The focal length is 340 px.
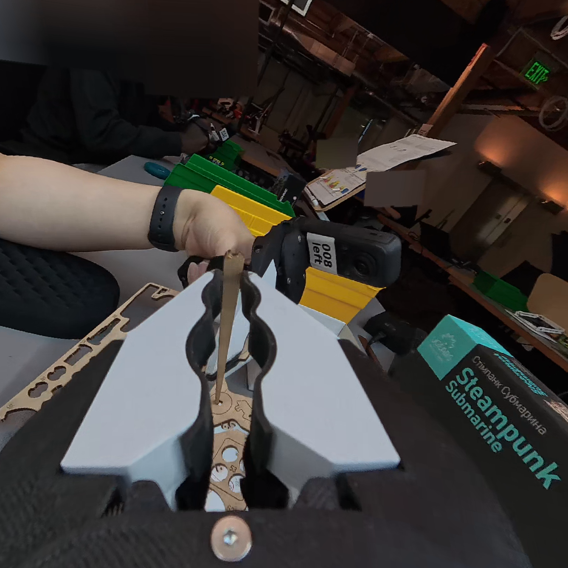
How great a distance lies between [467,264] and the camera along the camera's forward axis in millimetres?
2632

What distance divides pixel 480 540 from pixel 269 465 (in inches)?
1.47

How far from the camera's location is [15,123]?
3.332 ft

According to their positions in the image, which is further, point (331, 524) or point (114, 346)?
point (114, 346)

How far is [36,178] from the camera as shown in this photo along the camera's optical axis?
1.016ft

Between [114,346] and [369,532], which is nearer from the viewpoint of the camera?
[369,532]

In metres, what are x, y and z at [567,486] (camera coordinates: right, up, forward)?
(0.140, -0.103, 0.190)

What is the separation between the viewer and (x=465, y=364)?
268mm

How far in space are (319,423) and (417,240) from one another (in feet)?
9.36

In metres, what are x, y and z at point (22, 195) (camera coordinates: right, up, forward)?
(-0.255, 0.085, 0.303)

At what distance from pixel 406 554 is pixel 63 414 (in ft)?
0.22

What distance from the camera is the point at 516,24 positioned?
181.50 inches

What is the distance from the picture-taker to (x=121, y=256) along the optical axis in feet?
1.47

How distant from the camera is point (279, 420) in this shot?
0.07m

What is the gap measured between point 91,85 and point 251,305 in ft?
3.46

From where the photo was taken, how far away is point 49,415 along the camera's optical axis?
6.5 centimetres

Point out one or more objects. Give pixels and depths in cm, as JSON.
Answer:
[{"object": "green exit sign", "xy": [536, 73], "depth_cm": 497.5}]
